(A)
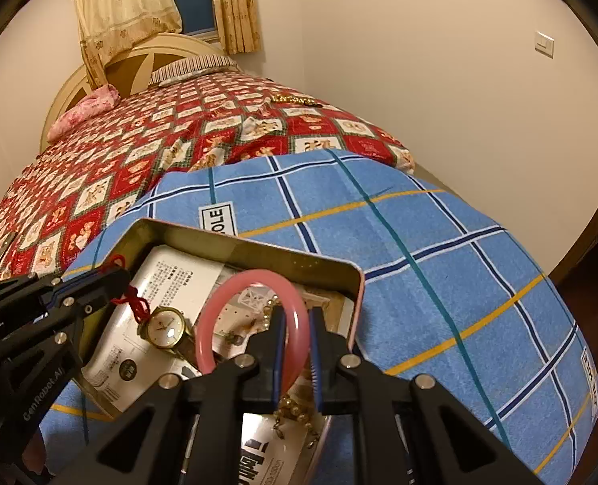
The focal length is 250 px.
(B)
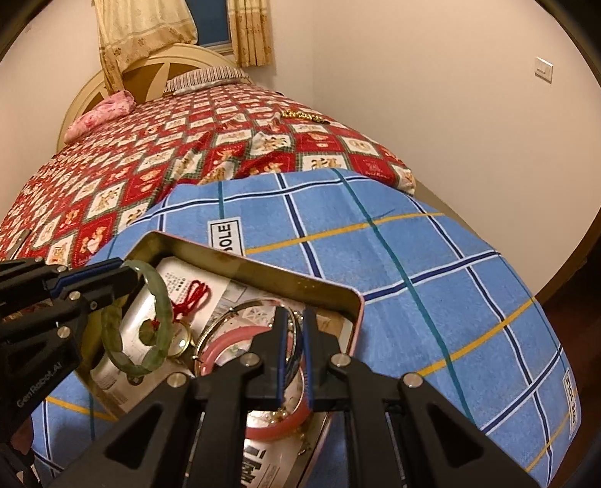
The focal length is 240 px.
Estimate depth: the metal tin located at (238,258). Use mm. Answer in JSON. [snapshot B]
{"estimate_mm": 170}
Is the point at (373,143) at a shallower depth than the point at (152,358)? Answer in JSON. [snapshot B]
{"estimate": false}
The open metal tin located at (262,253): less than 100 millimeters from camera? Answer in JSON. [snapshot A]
{"estimate": false}
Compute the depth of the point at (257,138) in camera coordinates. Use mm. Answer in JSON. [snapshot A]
{"estimate_mm": 379}
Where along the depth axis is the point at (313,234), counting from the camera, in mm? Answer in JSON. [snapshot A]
{"estimate_mm": 222}
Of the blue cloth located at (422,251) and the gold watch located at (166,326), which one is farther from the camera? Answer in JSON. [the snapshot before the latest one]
{"estimate": "blue cloth"}
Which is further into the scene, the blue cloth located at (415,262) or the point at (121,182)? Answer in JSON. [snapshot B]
{"estimate": "point at (121,182)"}
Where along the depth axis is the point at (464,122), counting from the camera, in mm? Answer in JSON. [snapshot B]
{"estimate_mm": 819}
